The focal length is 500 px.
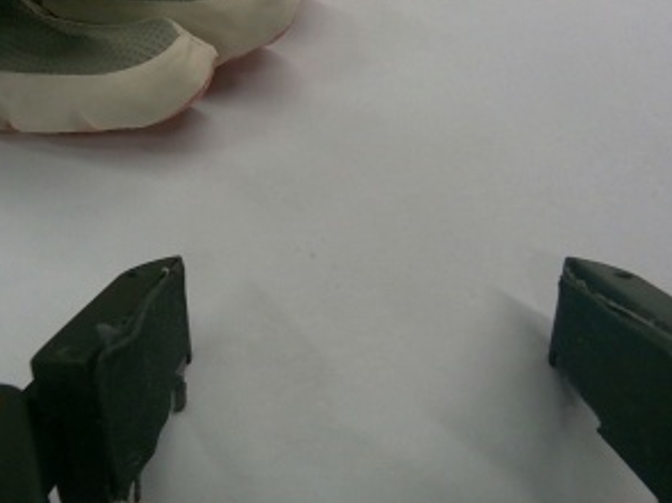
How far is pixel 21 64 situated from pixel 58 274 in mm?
59

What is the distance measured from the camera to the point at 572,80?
0.588 ft

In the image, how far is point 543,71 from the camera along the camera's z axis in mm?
180

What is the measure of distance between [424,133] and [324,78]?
41 mm

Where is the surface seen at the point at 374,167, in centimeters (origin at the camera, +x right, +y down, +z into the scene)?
(1.2, -2.6, 15.3)

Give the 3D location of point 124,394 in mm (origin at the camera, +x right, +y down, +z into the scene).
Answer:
(-31, 21, 70)

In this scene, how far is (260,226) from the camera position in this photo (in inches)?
5.57

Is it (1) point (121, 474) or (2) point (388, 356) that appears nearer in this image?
(1) point (121, 474)

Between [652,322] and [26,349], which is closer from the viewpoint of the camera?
[652,322]

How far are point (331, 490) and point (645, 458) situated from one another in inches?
2.49

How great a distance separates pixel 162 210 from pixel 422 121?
3.42 inches

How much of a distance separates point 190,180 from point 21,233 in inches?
1.91

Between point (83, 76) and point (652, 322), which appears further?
point (83, 76)

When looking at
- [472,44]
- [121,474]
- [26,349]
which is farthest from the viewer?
[472,44]

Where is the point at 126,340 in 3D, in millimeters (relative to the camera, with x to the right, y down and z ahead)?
(-31, 13, 71)

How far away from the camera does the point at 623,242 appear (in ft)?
0.478

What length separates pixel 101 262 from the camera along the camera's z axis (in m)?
0.128

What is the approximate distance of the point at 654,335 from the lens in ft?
0.238

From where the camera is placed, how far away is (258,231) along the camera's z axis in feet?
0.462

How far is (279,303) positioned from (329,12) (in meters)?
0.119

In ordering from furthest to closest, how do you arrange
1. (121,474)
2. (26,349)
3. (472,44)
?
(472,44) → (26,349) → (121,474)

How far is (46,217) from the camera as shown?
13.9 cm

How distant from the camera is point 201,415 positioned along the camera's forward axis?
4.53 inches
